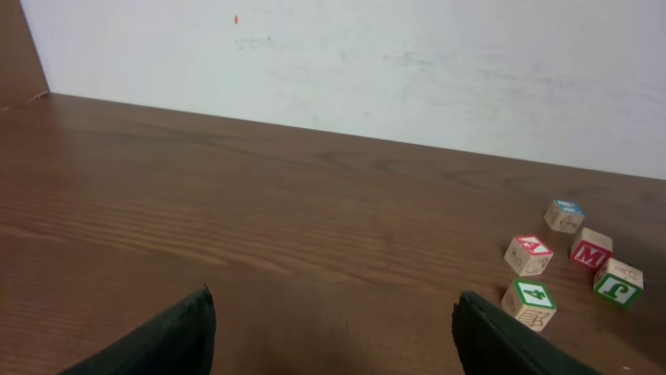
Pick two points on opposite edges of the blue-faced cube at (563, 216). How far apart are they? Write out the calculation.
Actual size ~ 3.9 cm
Opposite edges: (561, 231), (567, 202)
Size in the image = sqrt((567 - 561)**2 + (231 - 202)**2) = 30 px
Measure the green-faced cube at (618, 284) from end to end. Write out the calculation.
Actual size ~ 3.9 cm
Opposite edges: (611, 300), (627, 265)
Size in the image = sqrt((627 - 611)**2 + (300 - 265)**2) = 38 px
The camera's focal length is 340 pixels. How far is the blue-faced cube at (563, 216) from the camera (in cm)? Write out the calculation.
Distance = focal length * actual size / size in the image = 340 * 3.9 / 30 = 44.2 cm
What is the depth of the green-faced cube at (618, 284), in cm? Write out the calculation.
Distance = focal length * actual size / size in the image = 340 * 3.9 / 38 = 34.9 cm
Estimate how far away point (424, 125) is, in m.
0.592
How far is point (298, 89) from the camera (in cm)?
57.6
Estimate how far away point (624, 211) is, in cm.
49.9
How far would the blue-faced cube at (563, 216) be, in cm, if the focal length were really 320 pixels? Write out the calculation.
Distance = focal length * actual size / size in the image = 320 * 3.9 / 30 = 41.6 cm
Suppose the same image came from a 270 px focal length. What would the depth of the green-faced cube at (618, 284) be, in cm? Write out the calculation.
Distance = focal length * actual size / size in the image = 270 * 3.9 / 38 = 27.7 cm
